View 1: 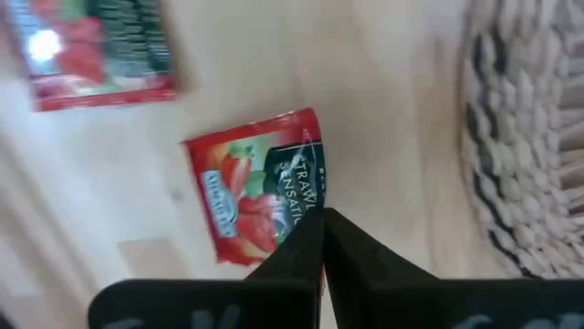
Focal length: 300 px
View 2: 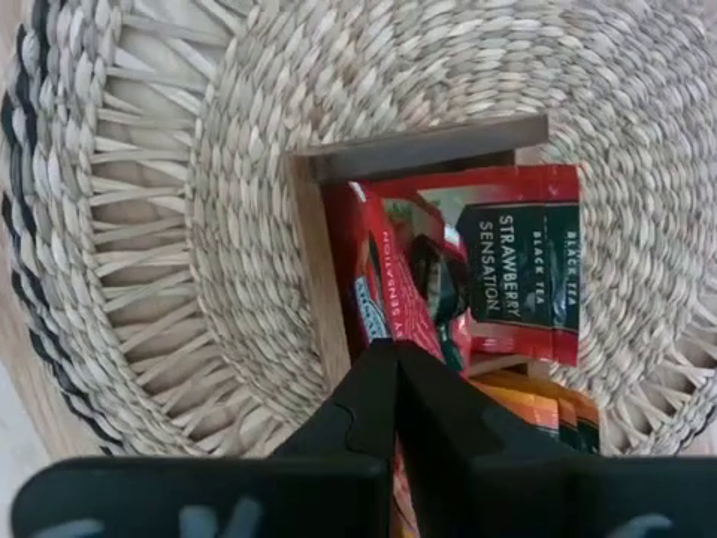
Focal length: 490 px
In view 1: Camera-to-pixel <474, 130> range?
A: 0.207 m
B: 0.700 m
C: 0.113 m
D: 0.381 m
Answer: C
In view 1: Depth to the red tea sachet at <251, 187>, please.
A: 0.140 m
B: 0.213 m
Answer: A
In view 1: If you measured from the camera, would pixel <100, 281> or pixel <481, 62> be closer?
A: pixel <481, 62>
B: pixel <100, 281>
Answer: A
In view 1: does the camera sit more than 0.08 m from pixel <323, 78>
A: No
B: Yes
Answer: B
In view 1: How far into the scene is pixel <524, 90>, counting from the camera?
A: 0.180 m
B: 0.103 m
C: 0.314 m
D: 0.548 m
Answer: B
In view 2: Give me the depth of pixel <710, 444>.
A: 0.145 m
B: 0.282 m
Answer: B
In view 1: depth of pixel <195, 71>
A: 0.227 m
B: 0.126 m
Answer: B
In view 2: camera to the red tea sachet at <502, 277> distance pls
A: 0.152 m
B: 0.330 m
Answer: A
